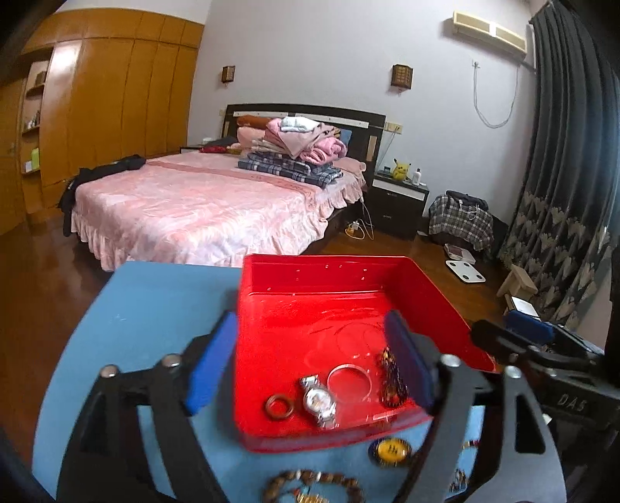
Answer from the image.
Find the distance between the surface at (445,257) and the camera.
About 1.8 m.

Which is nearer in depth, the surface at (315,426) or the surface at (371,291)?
The surface at (315,426).

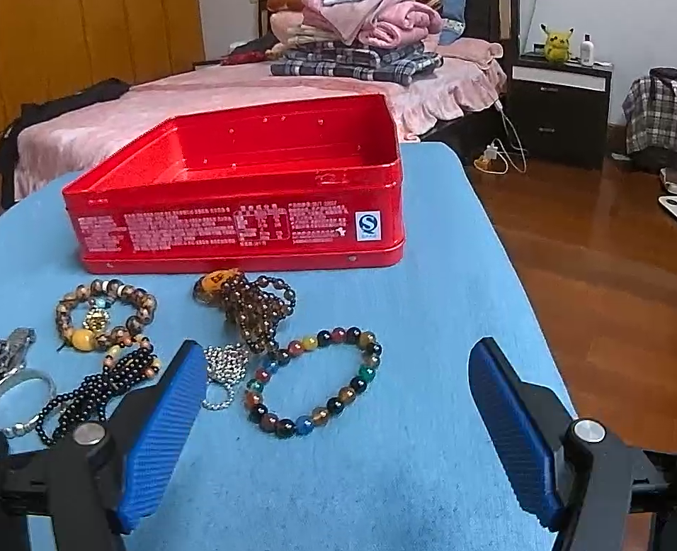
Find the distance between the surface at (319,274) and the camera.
About 0.3 m.

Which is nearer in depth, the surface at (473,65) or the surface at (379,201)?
The surface at (379,201).

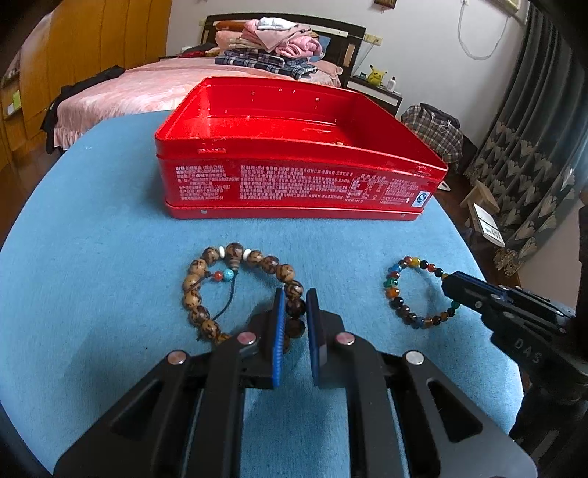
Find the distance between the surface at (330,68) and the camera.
About 1.6 m.

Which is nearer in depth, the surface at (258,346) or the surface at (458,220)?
The surface at (258,346).

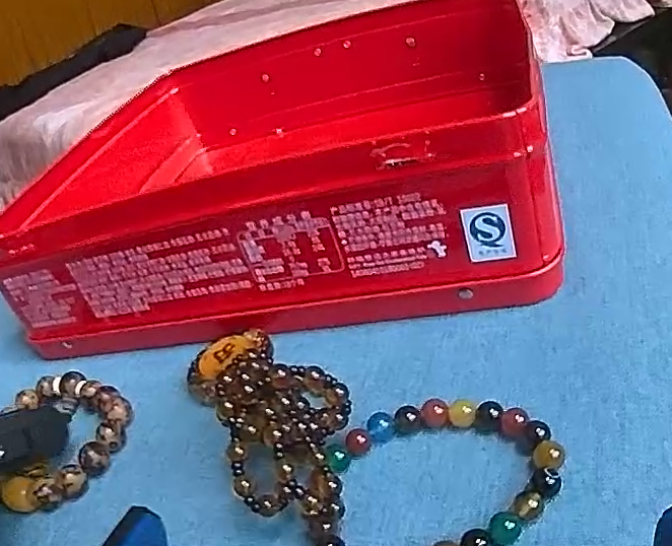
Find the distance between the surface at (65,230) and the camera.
About 0.2 m.

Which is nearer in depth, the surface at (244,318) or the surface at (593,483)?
The surface at (593,483).

